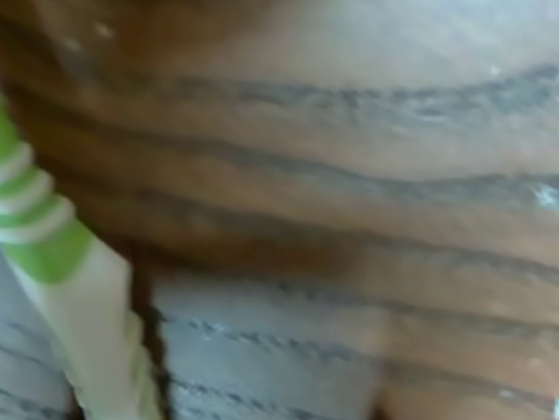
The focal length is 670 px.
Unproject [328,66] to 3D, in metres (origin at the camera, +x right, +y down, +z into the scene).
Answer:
(0.005, -0.016, 0.075)

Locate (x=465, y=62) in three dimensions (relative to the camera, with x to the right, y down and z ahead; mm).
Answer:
(20, -16, 76)

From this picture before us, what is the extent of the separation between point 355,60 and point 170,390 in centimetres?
5.0

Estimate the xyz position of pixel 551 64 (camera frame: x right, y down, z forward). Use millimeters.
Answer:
(30, -16, 77)

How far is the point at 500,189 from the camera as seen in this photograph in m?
0.082

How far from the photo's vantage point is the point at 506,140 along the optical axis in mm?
80

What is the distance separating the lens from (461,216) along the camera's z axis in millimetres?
83

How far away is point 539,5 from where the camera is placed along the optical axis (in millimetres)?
74

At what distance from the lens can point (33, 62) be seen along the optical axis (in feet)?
0.235

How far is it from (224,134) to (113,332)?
2.7 centimetres

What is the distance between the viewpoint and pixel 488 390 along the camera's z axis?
0.309 feet

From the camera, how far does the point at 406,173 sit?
0.264 ft

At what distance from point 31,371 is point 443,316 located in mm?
56

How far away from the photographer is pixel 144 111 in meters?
0.075

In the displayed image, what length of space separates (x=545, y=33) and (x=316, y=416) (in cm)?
5.7

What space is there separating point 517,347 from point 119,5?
0.067m

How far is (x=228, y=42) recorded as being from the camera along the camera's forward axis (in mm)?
73
